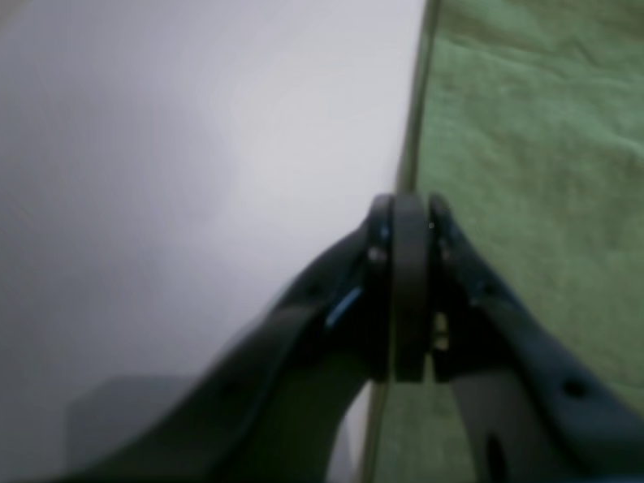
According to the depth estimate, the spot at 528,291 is 6.3 in from the camera.
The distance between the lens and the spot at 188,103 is 7.7 in.
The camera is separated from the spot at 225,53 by 7.7 in.
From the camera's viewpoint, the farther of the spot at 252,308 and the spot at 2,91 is the spot at 2,91.
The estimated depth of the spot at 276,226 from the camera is 7.2 in.
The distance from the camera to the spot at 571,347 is 6.1 in.
